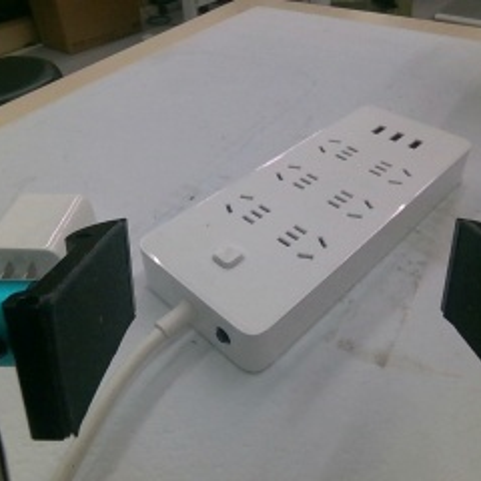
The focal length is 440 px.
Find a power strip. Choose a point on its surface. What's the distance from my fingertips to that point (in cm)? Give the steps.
Where the fingertips would meet: at (287, 269), depth ≈ 11.4 cm
Power strip: at (269, 249), depth ≈ 21.8 cm
Forward = object depth − fingertip depth = 21.8 − 11.4 = 10.4 cm
Right of the fingertips ≈ 0.0 cm
Down from the fingertips ≈ -0.3 cm
Total distance = √(forward² + right² + down²) = √(10.4² + 0.0² + (-0.3)²) = 10.4 cm
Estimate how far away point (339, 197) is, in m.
0.249
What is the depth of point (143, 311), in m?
0.227
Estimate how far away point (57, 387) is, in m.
0.070
